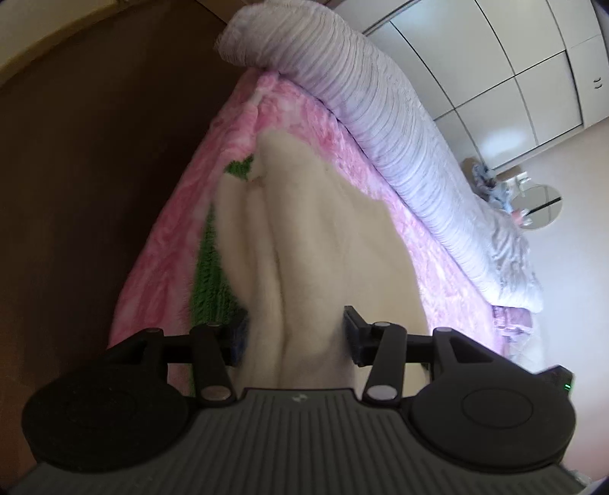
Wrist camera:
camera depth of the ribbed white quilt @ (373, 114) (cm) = 49.6
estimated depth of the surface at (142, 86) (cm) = 85.6
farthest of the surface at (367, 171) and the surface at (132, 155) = surface at (132, 155)
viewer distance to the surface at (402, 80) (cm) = 58.3
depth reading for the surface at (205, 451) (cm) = 4.1
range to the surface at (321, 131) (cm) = 46.6
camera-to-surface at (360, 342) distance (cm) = 9.9
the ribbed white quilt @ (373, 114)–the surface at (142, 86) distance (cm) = 90.6
